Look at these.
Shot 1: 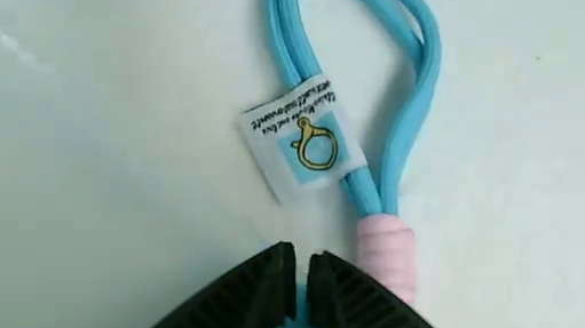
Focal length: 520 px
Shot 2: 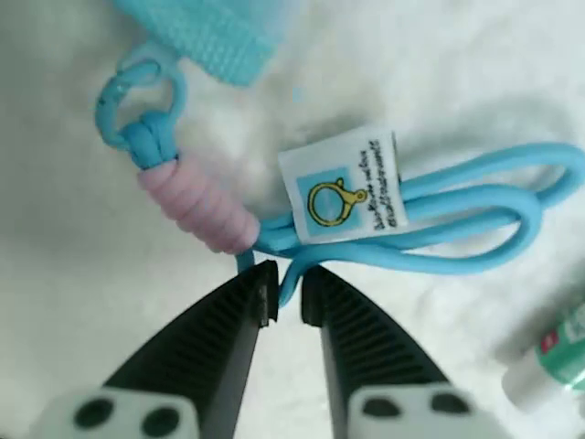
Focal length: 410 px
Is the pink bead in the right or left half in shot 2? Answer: left
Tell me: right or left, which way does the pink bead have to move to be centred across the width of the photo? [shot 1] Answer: left
